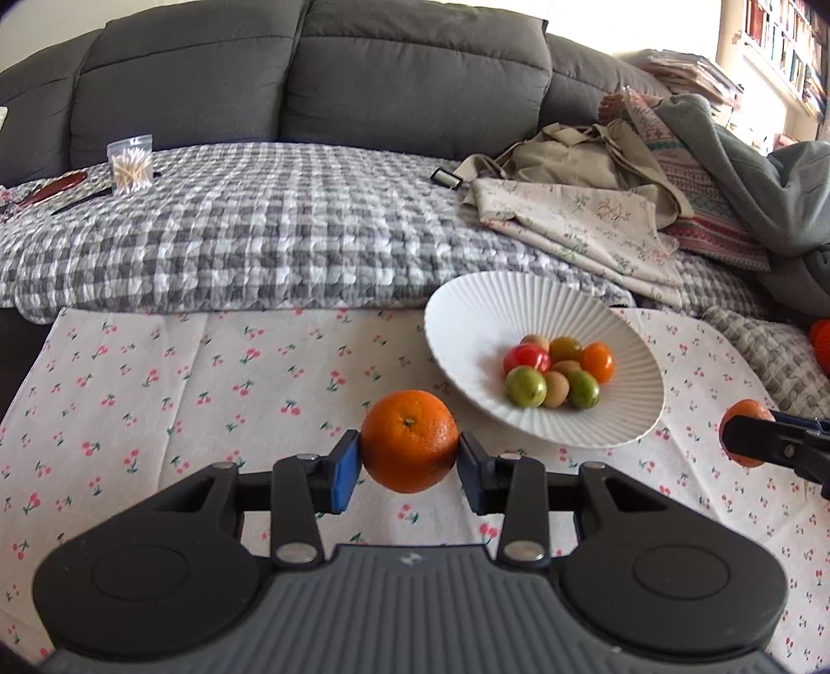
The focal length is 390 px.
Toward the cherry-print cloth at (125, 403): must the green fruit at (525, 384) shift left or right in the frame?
left
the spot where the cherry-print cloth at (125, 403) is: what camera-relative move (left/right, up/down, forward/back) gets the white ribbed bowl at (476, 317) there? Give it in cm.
left: 27.9, down: 7.1, back: 10.6
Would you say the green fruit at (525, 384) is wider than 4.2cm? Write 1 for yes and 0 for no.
0
